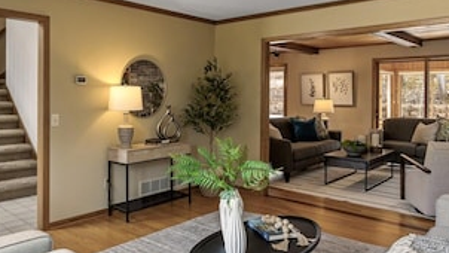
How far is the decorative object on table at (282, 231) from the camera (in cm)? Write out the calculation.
Edges: (246, 221), (310, 242)
True span ≈ 43.5 cm
Span in the image = √((310 - 246)² + (242 - 221)²) = 67 px
Focal length ≈ 400 px
Distance = focal length · true span / span in the image = 400 · 43.5 / 67 = 259.7 cm
